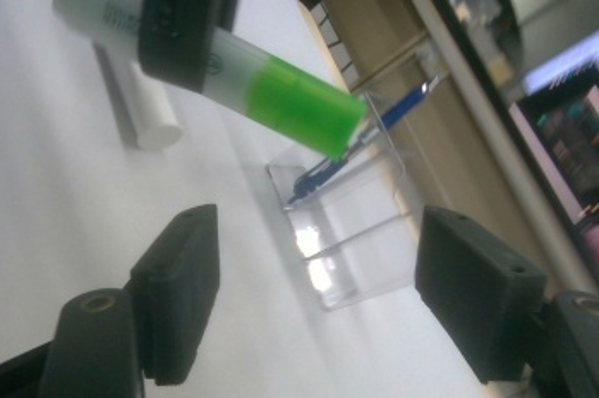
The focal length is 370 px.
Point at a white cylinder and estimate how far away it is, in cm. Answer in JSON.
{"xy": [160, 132], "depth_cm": 21.2}
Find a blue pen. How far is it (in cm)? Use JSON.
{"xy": [318, 175], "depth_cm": 27.2}
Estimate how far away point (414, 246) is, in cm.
23.3
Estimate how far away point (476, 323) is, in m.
0.077
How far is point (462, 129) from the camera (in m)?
1.543
